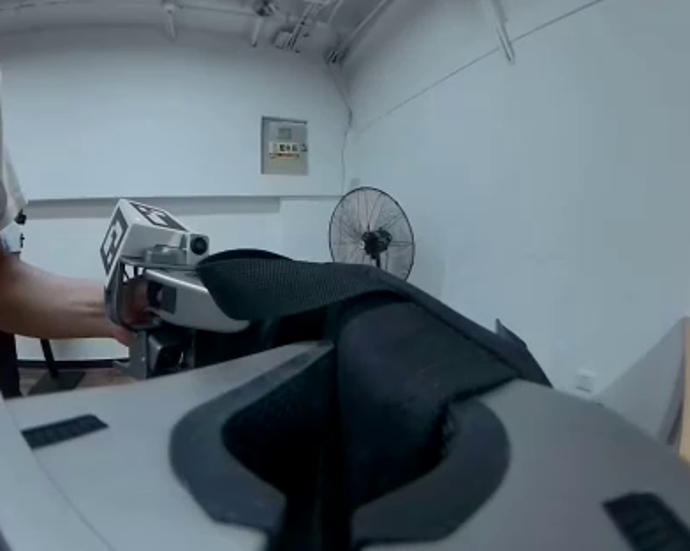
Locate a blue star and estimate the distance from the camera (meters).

I don't see any blue star in this image.

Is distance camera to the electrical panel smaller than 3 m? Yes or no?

yes

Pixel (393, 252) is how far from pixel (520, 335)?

about 0.95 m

